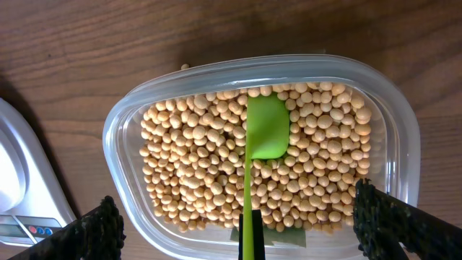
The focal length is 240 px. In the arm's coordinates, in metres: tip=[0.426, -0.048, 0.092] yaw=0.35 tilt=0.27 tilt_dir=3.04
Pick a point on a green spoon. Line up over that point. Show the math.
Green spoon: pixel (267, 143)
Spot straight below the gripper: (249, 161)
Gap right in the picture ≈ 0.010 m
Gap up in the picture ≈ 0.013 m
Picture right, in the arm's axes = (cos(yaw), sin(yaw)) = (cos(0.35), sin(0.35)) = (0.939, 0.343)
Picture up, in the arm's axes = (-sin(yaw), cos(yaw)) = (-0.343, 0.939)
Move = gap right * picture right + gap up * picture up = 0.010 * (0.939, 0.343) + 0.013 * (-0.343, 0.939) = (0.005, 0.016) m
Target = tip + move = (0.426, -0.048) + (0.005, 0.016) = (0.431, -0.032) m
Distance to move = sqrt(0.005^2 + 0.016^2) = 0.017 m
Lined up before moving (within 0.02 m)? 0.017 < 0.02, so yes
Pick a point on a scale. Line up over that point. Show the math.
Scale: pixel (36, 211)
Spot straight below the gripper: (249, 161)
Gap right in the picture ≈ -0.254 m
Gap up in the picture ≈ -0.114 m
Picture right, in the arm's axes = (cos(yaw), sin(yaw)) = (cos(0.35), sin(0.35)) = (0.939, 0.343)
Picture up, in the arm's axes = (-sin(yaw), cos(yaw)) = (-0.343, 0.939)
Move = gap right * picture right + gap up * picture up = -0.254 * (0.939, 0.343) + (-0.114) * (-0.343, 0.939) = (-0.199, -0.194) m
Target = tip + move = (0.426, -0.048) + (-0.199, -0.194) = (0.227, -0.242) m
Distance to move = sqrt((-0.199)^2 + (-0.194)^2) = 0.278 m
Lined up before moving (within 0.02 m)? 0.278 >= 0.02, so no
